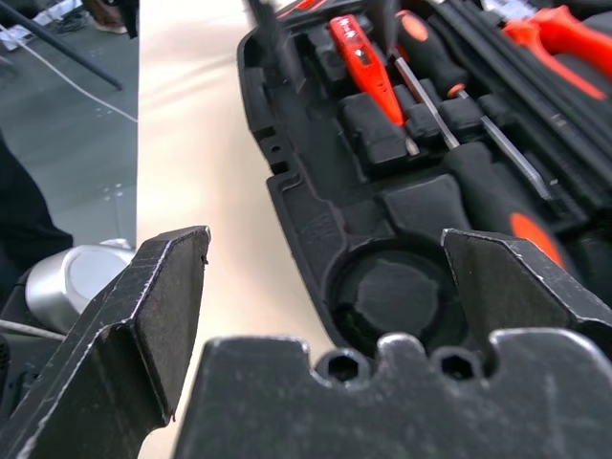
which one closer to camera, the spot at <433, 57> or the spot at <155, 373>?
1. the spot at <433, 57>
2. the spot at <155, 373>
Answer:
2. the spot at <155, 373>
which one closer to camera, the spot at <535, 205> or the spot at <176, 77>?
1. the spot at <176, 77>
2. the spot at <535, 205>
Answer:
2. the spot at <535, 205>
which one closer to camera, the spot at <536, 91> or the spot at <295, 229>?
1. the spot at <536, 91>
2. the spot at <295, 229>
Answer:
2. the spot at <295, 229>
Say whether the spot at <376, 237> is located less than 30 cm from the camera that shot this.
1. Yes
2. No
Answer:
1. Yes
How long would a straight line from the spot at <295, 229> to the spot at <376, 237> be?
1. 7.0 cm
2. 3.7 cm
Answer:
2. 3.7 cm
